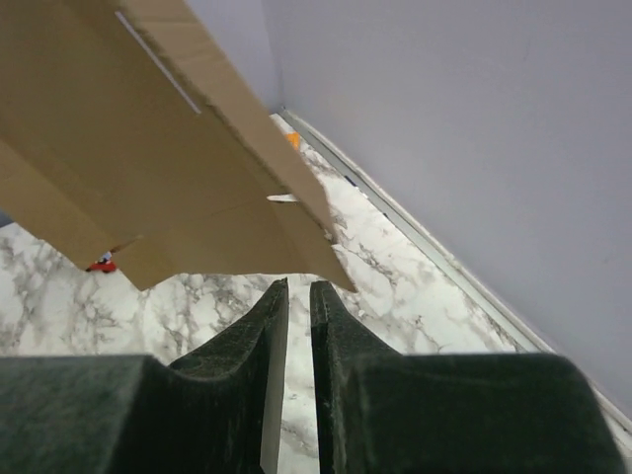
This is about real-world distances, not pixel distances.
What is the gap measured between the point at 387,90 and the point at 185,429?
61.6 centimetres

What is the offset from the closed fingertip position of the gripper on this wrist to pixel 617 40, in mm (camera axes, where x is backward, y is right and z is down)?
(-146, 237, -170)

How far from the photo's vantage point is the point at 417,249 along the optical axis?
637mm

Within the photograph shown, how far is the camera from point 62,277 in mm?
693

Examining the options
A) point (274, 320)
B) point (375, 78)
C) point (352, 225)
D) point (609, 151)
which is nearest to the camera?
point (274, 320)

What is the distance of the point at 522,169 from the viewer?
1.414 ft

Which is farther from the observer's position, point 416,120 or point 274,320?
point 416,120

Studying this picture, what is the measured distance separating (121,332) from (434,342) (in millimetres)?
470

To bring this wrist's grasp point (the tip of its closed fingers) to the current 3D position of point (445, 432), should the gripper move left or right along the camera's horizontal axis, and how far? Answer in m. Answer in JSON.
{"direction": "right", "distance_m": 0.017}

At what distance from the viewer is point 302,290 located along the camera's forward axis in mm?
610

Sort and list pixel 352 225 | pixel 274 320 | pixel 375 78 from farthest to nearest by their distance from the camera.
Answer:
pixel 352 225, pixel 375 78, pixel 274 320

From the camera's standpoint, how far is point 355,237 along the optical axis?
0.670 meters

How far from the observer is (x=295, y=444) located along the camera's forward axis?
0.464 m

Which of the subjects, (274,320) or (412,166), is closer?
(274,320)

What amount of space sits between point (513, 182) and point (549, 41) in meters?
0.156

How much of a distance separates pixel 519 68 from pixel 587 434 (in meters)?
0.432

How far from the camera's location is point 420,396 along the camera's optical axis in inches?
1.27

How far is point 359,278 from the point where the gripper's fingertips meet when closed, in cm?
47.1

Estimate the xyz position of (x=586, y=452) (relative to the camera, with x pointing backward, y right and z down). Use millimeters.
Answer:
(-29, 21, 16)

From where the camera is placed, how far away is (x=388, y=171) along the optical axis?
700 millimetres

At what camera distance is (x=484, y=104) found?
0.437 metres

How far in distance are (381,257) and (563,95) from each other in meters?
0.349

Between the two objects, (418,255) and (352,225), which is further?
(352,225)

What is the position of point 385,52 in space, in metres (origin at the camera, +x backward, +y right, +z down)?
(-0.554, 0.097, -0.267)

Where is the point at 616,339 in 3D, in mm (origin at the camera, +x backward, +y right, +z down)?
(-416, 324, 109)

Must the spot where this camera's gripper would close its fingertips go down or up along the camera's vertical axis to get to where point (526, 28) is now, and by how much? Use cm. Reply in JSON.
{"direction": "up", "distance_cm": 21.2}

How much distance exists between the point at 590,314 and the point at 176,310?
563mm
